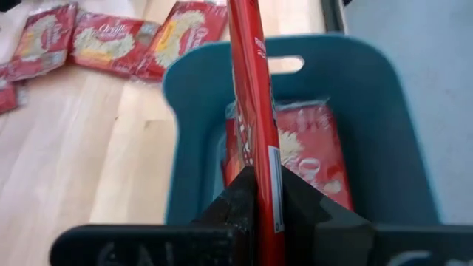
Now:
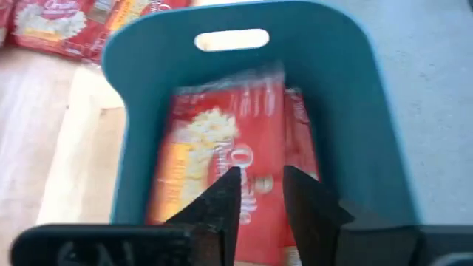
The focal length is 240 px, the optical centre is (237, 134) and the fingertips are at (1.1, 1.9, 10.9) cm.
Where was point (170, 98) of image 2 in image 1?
[219, 115]
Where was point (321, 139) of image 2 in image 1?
[350, 152]
